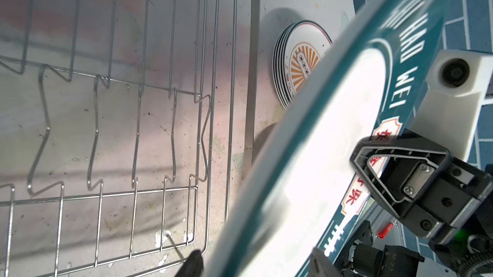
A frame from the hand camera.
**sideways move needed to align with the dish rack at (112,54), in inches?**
6.1 in to the left to line up with the dish rack at (112,54).

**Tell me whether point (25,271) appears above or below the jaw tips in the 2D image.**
Point (25,271) appears below the jaw tips in the 2D image.

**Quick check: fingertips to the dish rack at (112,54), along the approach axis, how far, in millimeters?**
Looks like 200 mm.

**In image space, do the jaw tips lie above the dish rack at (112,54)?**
No.

